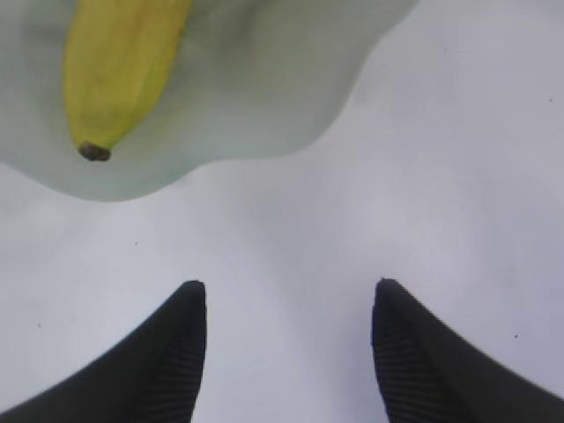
In the wrist view, how should the gripper be shifted to sit in line with the banana? Reply in plain English.
=> Just 0.056 m left and 0.062 m up.
Tell me how to nudge the arm so it's aiming right at the pale green plate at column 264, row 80. Reply in plain English.
=> I'd say 0.011 m left and 0.051 m up.
By how much should the gripper move forward to bring its tips level with the banana? Reply in plain English.
=> It's 0.048 m.
Forward gap along the approach axis between gripper tips and the pale green plate? Reply in plain English.
=> About 0.107 m along the axis.
